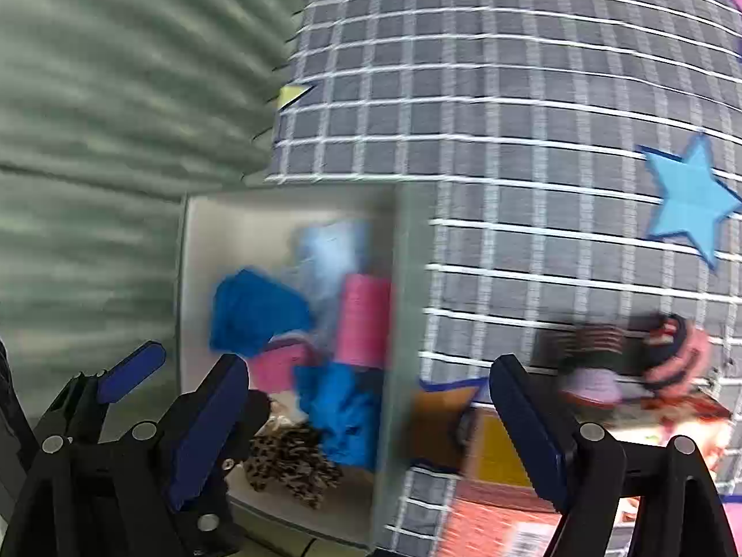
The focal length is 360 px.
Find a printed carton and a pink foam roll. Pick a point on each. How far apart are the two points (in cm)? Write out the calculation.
Printed carton: pixel (490, 530), depth ≈ 13.6 cm
Pink foam roll: pixel (360, 323), depth ≈ 25.9 cm
Offset in the image plane ≈ 11.5 cm
Depth offset = 25.9 − 13.6 = 12.3 cm
Distance = √(offset in the image plane² + depth offset²) = √(11.5² + 12.3²) = 16.8 cm
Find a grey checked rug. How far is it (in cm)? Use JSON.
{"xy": [537, 70], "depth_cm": 26.9}
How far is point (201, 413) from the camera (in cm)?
7.7
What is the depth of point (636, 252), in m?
0.237
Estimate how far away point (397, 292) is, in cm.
21.1
